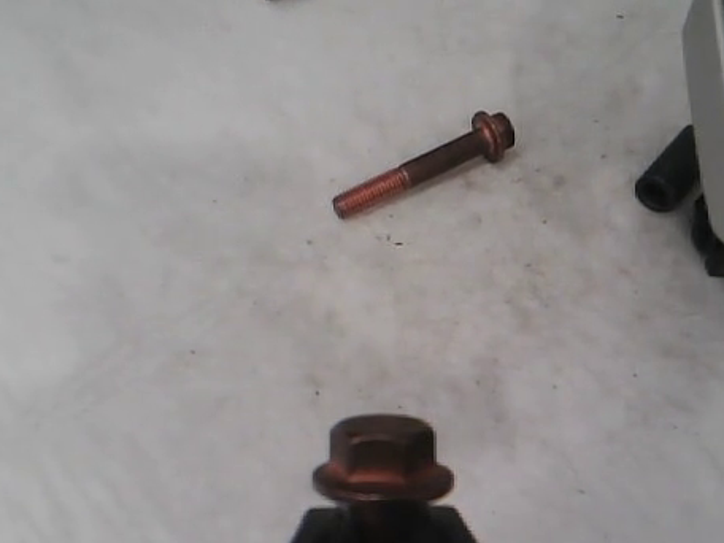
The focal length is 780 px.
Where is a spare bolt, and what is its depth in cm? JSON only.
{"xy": [424, 164], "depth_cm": 28.6}
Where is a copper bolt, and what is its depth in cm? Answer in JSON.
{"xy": [385, 461], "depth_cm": 10.6}
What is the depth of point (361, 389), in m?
0.269
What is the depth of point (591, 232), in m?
0.295
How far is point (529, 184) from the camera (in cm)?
29.8
